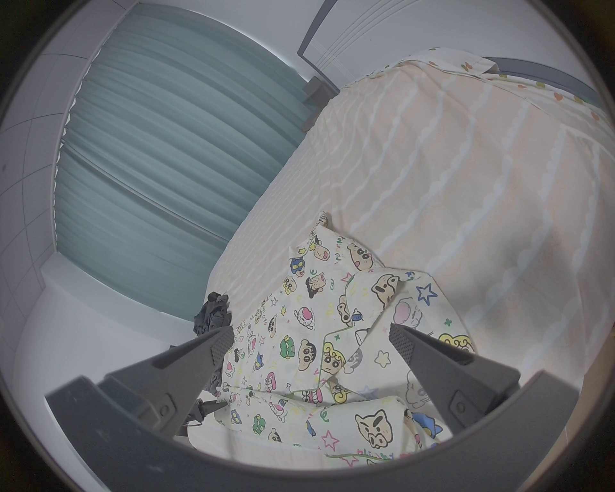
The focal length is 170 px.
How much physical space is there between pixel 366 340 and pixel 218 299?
0.75m

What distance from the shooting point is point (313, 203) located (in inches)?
19.47

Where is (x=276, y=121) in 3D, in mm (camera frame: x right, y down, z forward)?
(-266, -1084, 1226)

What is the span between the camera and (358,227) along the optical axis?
30.5cm

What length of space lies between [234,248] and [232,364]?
0.84m

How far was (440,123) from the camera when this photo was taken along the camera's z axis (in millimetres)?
192

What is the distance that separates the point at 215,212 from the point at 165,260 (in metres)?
0.88

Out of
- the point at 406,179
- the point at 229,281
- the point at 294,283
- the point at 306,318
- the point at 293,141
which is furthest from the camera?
the point at 293,141

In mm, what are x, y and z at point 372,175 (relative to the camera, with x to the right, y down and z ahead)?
(140, -151, 326)

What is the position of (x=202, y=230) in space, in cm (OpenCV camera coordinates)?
(-106.4, -15.6, 152.1)

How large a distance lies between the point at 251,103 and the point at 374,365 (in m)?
1.70

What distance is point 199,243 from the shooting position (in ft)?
5.22

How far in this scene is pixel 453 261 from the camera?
0.514 ft

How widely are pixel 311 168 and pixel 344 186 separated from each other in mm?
328

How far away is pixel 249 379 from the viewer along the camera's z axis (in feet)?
1.10

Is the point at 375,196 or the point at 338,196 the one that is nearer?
the point at 375,196

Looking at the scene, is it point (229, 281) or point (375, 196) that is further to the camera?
point (229, 281)

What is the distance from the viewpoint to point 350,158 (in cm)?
41.6

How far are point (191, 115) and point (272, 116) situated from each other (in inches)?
27.35

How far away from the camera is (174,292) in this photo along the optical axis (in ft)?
5.86

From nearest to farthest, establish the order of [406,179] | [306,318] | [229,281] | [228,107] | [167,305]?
[406,179] < [306,318] < [229,281] < [228,107] < [167,305]

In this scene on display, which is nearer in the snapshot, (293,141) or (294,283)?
(294,283)

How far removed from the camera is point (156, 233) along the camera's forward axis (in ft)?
4.45
